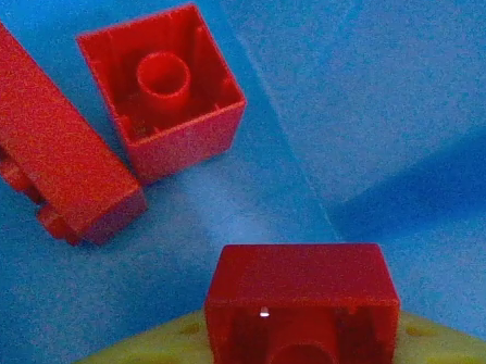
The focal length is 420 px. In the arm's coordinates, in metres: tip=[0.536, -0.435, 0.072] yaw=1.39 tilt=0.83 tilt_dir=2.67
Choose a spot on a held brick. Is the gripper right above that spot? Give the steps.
Held brick: at (302, 343)
Going straight down, the gripper lands at: (302, 334)
Gap right in the image ≈ -0.008 m
Gap up in the image ≈ 0.000 m
Image right, in the arm's axes = (cos(yaw), sin(yaw)) = (cos(1.39), sin(1.39)) = (0.180, 0.984)
Image up, in the arm's axes = (-sin(yaw), cos(yaw)) = (-0.984, 0.180)
Move = gap right × image right + gap up × image up = -0.008 × (0.180, 0.984) + 0.000 × (-0.984, 0.180) = (-0.001, -0.008) m
New position = tip + move = (0.536, -0.435) + (-0.001, -0.008) = (0.535, -0.443) m
Distance to move = √((-0.001)² + (-0.008)²) = 0.008 m
Lined up (within 0.02 m)? 0.008 < 0.02, so yes
